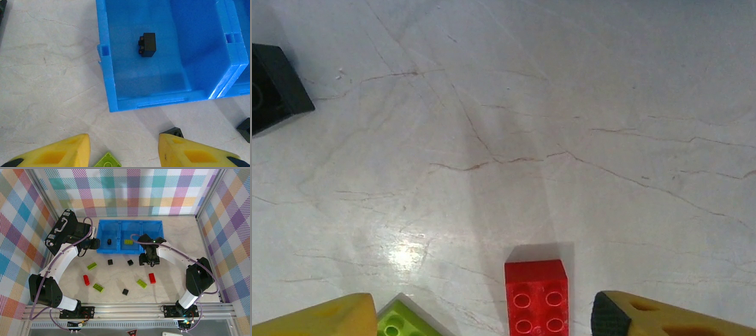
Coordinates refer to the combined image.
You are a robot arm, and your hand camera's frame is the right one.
Centering the claw on the black cube at column 260, row 89 means moving it nine centimetres left and five centimetres up.
With the gripper as reference, the red brick at column 535, row 318 sits to the right.
The along-axis distance from the fingertips to the black cube at column 260, row 89 works out to eight centimetres.
The camera is separated from the red brick at column 535, row 318 by eighteen centimetres.
